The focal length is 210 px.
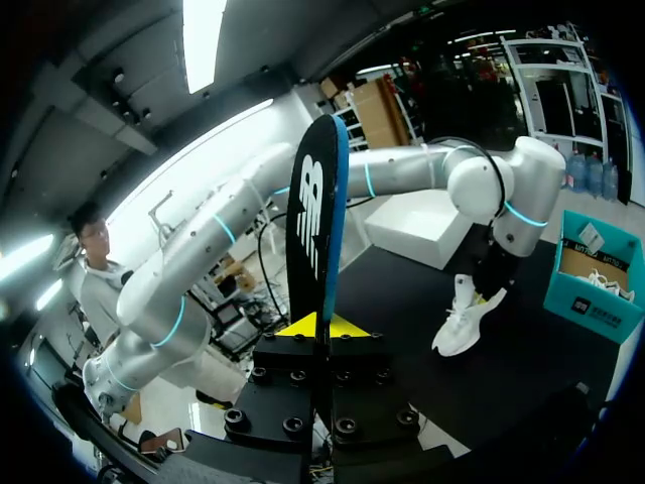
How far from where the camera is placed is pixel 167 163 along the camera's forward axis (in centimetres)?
343.1

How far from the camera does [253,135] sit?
13.971 ft

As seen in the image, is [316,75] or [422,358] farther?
[316,75]

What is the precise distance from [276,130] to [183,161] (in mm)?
2241

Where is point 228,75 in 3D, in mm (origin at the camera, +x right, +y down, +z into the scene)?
(-1902, -3255, 3059)

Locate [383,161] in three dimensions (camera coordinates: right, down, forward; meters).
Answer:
(0.104, -0.129, 0.341)

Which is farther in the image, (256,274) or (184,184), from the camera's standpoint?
(184,184)

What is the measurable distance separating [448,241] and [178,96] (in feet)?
14.628

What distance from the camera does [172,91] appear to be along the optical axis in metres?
2.287

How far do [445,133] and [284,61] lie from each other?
395.9 cm

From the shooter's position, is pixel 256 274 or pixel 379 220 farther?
pixel 256 274

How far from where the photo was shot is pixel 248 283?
2723mm

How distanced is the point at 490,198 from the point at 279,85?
5.473 m

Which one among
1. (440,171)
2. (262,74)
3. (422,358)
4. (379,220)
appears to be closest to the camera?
(440,171)

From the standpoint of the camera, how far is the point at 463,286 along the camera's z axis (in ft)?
1.327

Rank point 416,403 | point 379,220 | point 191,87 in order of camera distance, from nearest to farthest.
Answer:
1. point 416,403
2. point 379,220
3. point 191,87

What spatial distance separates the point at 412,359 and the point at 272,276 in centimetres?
256.7

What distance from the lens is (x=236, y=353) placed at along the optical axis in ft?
5.782

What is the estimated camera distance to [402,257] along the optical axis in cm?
83.2

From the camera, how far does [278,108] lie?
433.6 cm

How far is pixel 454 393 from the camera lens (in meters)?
0.334

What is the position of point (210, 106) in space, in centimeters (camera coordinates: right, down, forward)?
(-251.1, -291.1, 361.5)

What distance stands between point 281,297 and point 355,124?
3921mm
